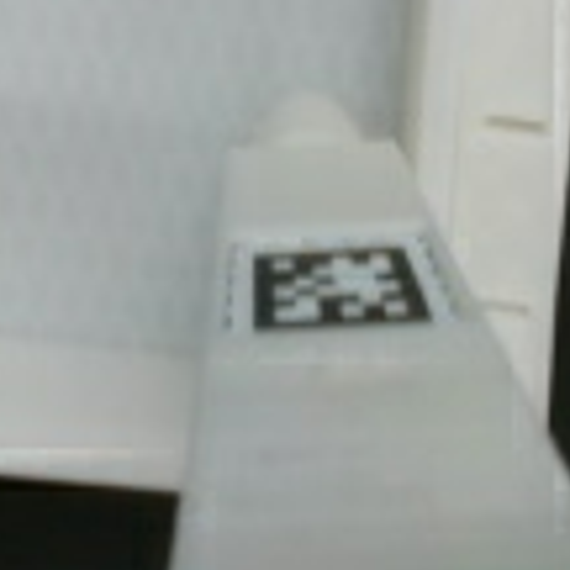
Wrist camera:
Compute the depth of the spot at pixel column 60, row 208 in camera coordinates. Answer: 18.0 cm
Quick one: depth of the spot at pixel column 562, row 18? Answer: 14.7 cm
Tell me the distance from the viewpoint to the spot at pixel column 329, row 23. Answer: 17.3 cm
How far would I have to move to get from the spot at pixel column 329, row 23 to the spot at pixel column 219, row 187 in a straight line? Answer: 3.1 cm
